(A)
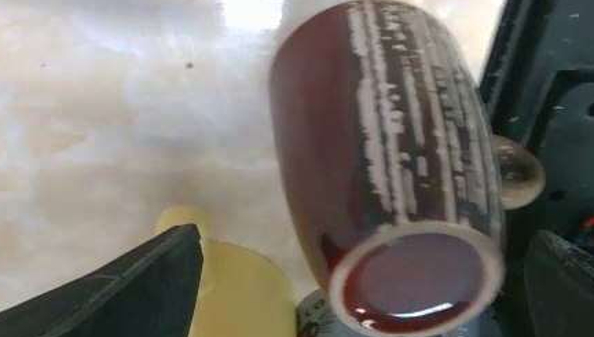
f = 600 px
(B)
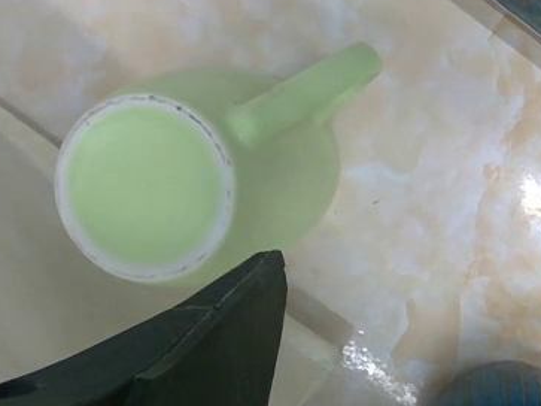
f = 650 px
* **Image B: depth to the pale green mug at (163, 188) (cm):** 20.4
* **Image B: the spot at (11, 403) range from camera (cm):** 7.4
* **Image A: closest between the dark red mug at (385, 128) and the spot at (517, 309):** dark red mug at (385, 128)
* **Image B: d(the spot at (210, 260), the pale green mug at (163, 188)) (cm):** 2.6
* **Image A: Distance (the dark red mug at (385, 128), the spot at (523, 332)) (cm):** 12.9
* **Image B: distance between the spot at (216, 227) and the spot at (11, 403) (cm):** 12.7
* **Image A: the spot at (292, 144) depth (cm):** 16.1
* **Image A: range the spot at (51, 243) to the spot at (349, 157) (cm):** 15.1
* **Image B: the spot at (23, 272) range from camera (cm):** 25.1
